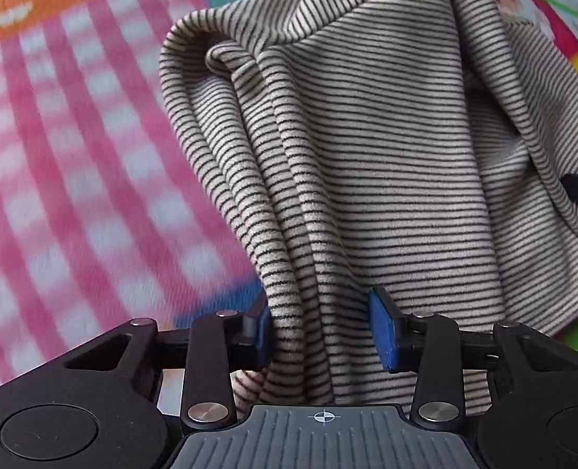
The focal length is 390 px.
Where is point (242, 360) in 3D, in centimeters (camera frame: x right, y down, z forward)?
(-1.2, 3.3, 9.8)

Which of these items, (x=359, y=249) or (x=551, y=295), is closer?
(x=359, y=249)

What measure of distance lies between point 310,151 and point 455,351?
97mm

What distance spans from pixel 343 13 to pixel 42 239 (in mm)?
177

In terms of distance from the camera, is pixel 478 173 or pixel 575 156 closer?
pixel 478 173

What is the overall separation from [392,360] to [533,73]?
21.9cm

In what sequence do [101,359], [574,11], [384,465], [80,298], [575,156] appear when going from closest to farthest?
[384,465], [101,359], [80,298], [575,156], [574,11]

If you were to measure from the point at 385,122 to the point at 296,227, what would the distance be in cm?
7.3

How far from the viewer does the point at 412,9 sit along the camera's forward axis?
171 mm

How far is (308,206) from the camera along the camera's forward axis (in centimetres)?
14.0

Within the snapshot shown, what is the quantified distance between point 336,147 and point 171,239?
0.262 ft

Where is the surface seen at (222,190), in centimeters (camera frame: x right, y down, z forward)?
(-2.6, -1.7, 15.3)

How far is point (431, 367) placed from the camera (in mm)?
76

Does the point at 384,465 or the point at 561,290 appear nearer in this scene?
the point at 384,465

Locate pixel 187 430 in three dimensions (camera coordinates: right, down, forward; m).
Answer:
(-0.018, 0.035, 0.062)

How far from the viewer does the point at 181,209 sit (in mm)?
160

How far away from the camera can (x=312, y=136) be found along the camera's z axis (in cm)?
16.5

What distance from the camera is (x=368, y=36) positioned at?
0.174m

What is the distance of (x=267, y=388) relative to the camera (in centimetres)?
11.9

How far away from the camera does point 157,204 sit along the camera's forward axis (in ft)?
0.518

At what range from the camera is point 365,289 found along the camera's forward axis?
0.468ft

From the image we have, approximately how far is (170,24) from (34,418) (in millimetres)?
210

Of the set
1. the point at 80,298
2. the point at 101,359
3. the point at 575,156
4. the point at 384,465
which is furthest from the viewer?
the point at 575,156
